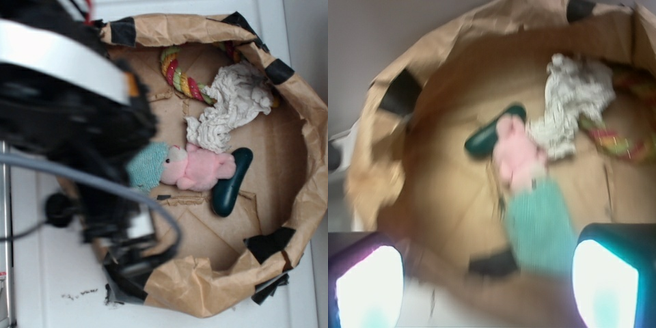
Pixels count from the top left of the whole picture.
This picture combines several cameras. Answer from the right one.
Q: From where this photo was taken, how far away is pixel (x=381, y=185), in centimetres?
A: 13.5
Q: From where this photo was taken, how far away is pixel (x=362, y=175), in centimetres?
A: 13.6
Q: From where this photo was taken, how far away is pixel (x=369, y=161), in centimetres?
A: 13.5
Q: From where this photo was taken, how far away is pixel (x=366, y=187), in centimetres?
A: 13.6
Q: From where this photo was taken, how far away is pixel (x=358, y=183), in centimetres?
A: 13.7
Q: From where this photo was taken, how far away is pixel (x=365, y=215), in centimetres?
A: 13.1
